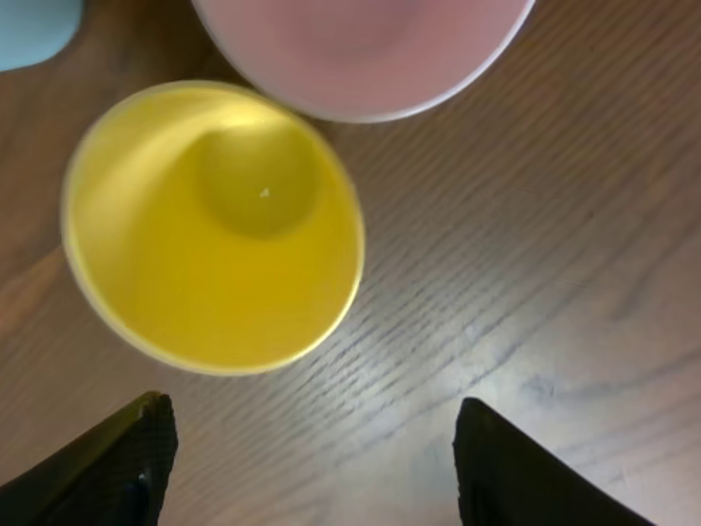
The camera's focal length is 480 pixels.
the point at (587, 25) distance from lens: 179 millimetres
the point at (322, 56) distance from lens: 177 millimetres
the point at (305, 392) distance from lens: 232 millimetres
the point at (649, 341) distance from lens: 228 millimetres
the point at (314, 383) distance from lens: 230 millimetres
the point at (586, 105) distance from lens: 189 millimetres
